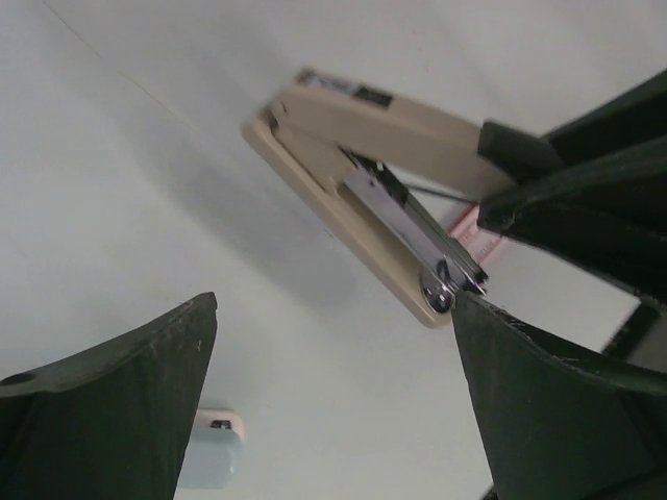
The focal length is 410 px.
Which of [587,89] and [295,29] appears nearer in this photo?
[295,29]

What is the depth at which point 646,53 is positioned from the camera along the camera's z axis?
38.7 cm

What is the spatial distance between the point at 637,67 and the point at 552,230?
348 millimetres

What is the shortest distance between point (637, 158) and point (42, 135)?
301mm

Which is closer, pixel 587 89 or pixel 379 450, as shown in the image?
pixel 379 450

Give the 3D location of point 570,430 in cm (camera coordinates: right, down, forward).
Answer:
(4.3, 3.3, 7.5)

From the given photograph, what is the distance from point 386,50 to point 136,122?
188 millimetres

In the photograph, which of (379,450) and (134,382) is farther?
(379,450)

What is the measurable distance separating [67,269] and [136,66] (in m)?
0.14

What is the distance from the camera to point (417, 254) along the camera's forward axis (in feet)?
0.72

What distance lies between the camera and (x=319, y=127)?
182mm

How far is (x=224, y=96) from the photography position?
27.4 centimetres

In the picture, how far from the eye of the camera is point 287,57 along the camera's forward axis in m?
0.29

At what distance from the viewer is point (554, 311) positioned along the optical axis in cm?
33.9

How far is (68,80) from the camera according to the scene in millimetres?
249

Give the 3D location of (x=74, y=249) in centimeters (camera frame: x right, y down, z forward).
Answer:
(-15.9, -0.2, 24.5)

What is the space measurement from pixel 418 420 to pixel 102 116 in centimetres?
29.7

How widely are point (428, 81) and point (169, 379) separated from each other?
0.967 feet

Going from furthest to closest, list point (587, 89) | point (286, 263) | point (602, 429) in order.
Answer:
point (587, 89) > point (286, 263) > point (602, 429)

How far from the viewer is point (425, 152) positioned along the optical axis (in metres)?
0.17

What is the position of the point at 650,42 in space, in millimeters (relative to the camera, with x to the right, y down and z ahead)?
(303, -204, 391)

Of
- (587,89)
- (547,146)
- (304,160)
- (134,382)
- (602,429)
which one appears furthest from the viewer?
(587,89)

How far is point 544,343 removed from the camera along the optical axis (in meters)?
0.10
